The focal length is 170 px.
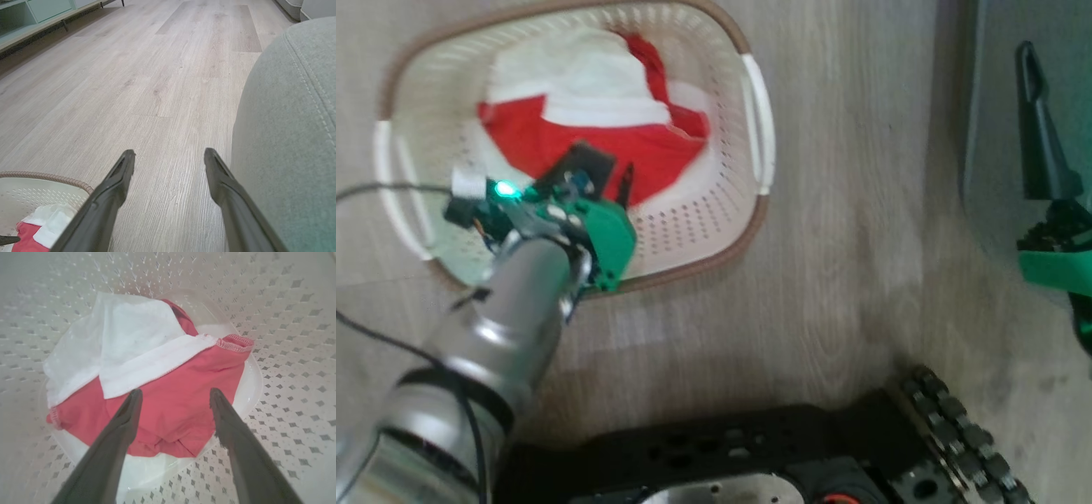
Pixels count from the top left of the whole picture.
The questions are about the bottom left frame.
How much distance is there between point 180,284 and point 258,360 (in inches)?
4.54

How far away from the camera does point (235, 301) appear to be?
154 millimetres

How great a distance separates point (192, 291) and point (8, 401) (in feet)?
0.653

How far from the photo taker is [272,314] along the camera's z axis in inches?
5.24

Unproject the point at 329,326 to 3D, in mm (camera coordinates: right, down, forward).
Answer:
(107, -34, 102)

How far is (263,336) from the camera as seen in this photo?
0.156m

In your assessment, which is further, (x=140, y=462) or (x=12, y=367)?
(x=140, y=462)

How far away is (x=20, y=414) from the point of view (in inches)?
6.86

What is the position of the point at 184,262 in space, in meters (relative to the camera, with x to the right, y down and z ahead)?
(0.013, -0.095, 0.135)

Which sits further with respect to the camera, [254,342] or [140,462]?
[140,462]

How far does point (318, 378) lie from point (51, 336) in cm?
22.0

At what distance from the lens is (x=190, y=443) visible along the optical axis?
0.206 m

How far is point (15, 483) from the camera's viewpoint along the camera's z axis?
15.5 cm

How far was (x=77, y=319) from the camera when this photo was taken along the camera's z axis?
0.484 ft

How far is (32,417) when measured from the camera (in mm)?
187

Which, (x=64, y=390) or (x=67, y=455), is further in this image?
(x=67, y=455)

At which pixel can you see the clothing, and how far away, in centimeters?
(175,406), 18.6 centimeters

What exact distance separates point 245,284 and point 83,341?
0.150 meters
